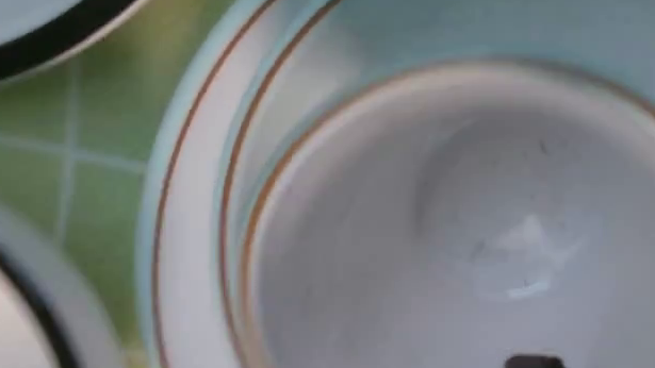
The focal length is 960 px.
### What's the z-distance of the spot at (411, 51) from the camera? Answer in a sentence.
The camera is separated from the spot at (411, 51) by 20.2cm.

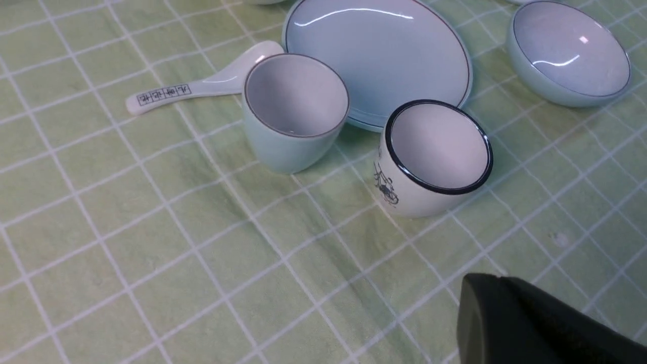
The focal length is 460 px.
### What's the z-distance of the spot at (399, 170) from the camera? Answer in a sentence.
The camera is separated from the spot at (399, 170) by 29.6cm.

